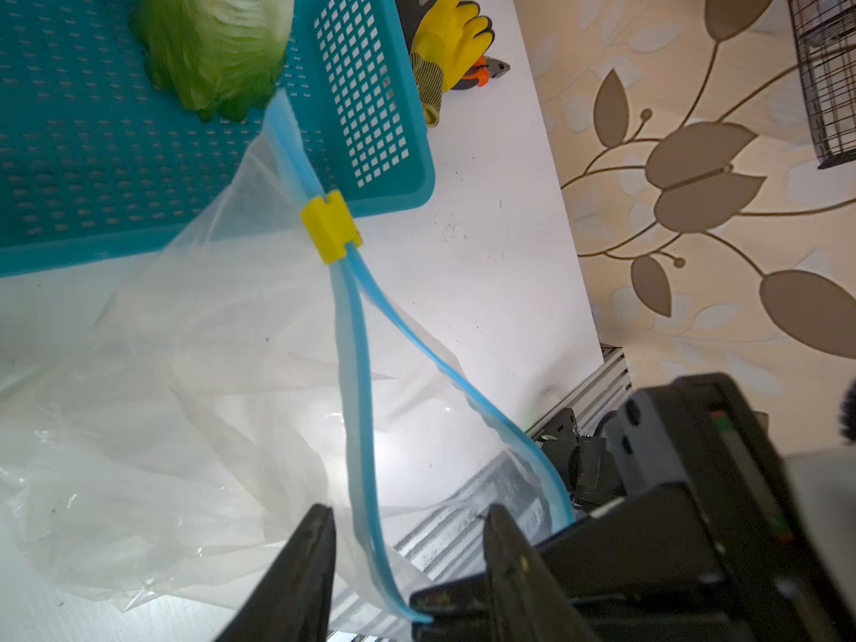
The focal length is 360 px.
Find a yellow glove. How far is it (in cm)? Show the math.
Location: (451, 43)
Edges: (414, 38), (464, 72)
Apparent size = √((464 - 414)² + (72 - 38)²) = 60 px
Actual size ≈ 8.1 cm
Distance = focal length · actual size / apparent size = 360 · 8.1 / 60 = 48.6 cm
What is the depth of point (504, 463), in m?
0.503
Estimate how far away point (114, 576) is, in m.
0.267
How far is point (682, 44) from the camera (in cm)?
51.9
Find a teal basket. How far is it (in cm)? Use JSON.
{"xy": [59, 166], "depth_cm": 26.6}
